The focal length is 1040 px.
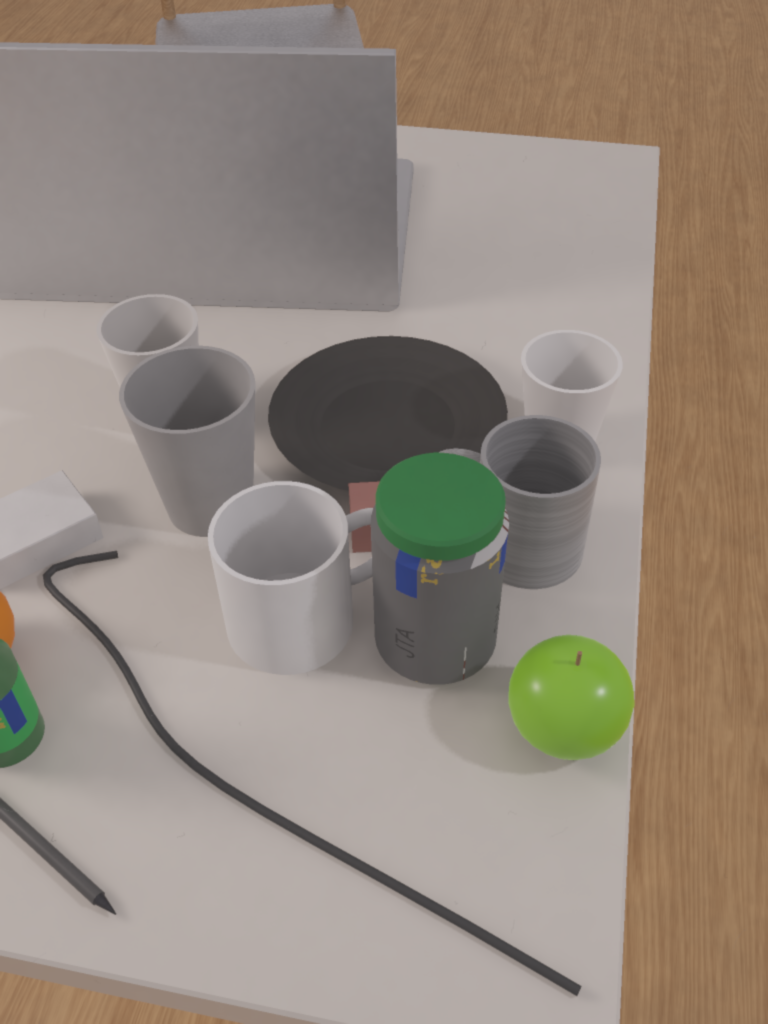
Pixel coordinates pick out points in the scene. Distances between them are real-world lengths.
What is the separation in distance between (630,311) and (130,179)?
41.4cm

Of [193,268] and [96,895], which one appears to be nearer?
[96,895]

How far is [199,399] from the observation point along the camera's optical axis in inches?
27.47

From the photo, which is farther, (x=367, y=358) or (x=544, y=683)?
(x=367, y=358)

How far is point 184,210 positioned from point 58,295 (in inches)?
6.04

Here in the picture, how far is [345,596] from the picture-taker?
2.007ft

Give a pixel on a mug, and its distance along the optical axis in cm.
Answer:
[536, 517], 61.9 cm

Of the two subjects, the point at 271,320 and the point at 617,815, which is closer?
the point at 617,815

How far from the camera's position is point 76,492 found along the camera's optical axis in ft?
2.295

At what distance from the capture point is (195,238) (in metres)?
0.827

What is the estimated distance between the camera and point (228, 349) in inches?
33.17

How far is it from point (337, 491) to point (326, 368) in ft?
0.396

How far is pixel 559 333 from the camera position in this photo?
726mm

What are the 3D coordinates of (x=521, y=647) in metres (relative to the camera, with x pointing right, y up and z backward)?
(0.084, -0.083, -0.637)

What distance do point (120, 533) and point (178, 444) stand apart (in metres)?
0.113

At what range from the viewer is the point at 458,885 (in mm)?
536

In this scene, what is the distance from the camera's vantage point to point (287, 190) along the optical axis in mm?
785

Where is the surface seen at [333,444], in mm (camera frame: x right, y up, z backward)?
(-37, 49, -758)
